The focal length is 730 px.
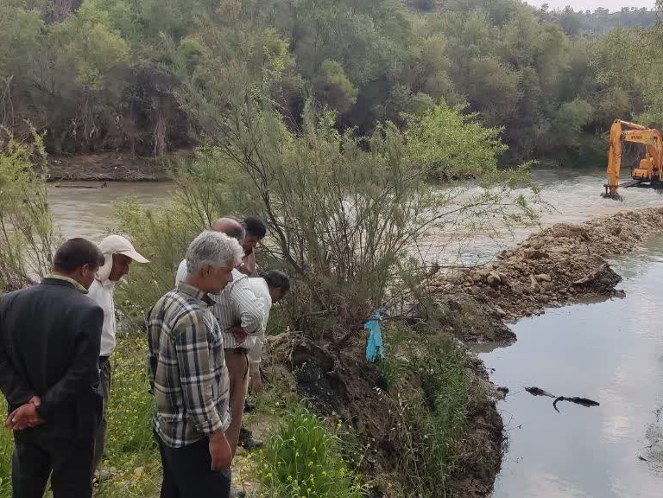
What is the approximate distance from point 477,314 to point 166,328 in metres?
9.08

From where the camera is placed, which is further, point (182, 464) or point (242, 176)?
point (242, 176)

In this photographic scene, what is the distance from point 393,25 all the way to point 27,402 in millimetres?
39438

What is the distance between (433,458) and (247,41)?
485cm

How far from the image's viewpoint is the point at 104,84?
33501 mm

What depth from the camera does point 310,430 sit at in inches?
203

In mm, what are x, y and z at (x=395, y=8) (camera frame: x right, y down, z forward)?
(3595, -13376, 40404)

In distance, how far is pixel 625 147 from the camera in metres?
43.4

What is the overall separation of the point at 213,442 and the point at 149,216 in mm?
6256

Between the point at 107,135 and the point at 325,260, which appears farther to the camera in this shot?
the point at 107,135

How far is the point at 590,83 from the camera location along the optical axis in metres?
44.5

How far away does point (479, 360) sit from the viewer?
1067cm

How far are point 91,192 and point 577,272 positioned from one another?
19.3 m

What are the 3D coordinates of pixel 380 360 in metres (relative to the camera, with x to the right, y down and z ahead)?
(0.51, 1.15, 7.55)

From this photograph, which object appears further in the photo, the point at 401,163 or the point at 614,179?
the point at 614,179

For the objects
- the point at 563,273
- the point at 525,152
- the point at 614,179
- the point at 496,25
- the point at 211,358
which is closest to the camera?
the point at 211,358

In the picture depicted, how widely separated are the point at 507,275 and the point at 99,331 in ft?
40.1

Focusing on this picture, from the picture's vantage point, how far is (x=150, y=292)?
816 cm

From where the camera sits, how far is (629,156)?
42907mm

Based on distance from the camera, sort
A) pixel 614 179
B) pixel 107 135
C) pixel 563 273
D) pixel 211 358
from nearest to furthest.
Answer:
1. pixel 211 358
2. pixel 563 273
3. pixel 614 179
4. pixel 107 135

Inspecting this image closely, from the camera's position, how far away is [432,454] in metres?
6.90

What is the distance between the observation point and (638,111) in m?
44.0

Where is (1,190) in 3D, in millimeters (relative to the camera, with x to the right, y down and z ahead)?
(-4376, -776, 10117)
